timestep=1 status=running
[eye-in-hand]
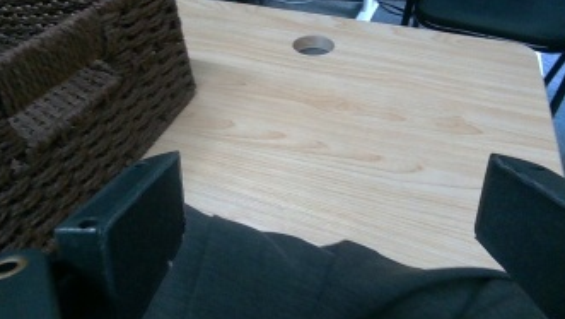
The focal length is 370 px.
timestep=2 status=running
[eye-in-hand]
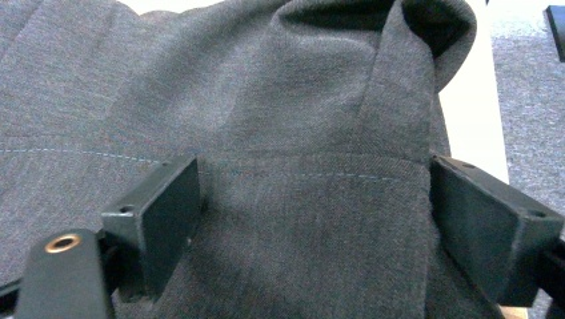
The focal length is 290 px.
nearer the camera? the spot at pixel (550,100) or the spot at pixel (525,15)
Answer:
The spot at pixel (550,100).
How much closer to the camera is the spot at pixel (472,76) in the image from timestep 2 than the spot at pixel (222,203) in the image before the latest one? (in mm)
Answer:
128 mm.
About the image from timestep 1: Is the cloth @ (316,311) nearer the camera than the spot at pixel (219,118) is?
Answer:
Yes.
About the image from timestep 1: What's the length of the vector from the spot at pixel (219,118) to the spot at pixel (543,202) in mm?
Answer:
Approximately 301 mm.
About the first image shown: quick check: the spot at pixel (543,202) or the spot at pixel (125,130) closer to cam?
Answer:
The spot at pixel (543,202).
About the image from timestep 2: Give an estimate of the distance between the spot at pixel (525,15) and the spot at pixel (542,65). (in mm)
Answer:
Approximately 276 mm.
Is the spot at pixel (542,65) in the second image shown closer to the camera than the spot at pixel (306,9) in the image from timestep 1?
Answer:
Yes.
